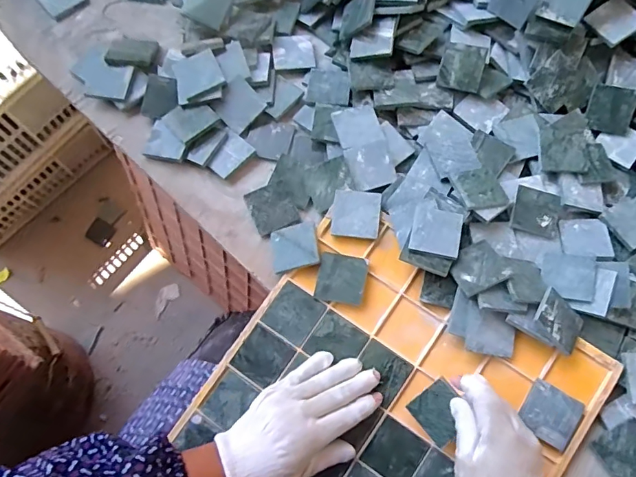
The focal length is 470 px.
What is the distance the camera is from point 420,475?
0.410 meters

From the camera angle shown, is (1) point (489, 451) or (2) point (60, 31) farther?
(2) point (60, 31)

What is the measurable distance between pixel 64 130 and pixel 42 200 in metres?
0.160

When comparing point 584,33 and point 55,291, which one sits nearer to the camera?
point 584,33

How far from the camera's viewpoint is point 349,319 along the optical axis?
46.6 cm

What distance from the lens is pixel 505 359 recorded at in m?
0.429

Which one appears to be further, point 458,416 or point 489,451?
point 458,416

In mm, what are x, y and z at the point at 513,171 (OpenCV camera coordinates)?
(222, -73, 516)

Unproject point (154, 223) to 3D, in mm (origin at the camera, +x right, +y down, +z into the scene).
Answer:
(-296, -22, 886)

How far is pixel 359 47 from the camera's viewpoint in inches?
21.56

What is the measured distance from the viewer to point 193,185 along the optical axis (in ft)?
1.732

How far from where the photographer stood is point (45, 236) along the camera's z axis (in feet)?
3.184

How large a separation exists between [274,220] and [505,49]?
0.345 metres

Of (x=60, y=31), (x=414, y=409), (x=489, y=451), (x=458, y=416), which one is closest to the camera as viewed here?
(x=489, y=451)

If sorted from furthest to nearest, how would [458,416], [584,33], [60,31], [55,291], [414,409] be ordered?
1. [55,291]
2. [60,31]
3. [584,33]
4. [414,409]
5. [458,416]

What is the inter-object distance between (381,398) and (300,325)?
0.358 ft

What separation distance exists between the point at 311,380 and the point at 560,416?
0.765ft

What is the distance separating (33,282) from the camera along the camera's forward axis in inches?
37.53

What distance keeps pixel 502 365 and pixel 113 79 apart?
1.696 feet

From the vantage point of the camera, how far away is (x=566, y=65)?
521mm

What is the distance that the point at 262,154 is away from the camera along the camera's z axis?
0.544 meters

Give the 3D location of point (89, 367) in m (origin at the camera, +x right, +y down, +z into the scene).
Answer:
(-0.436, 0.253, 0.915)

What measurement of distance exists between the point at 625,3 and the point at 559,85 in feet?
0.360
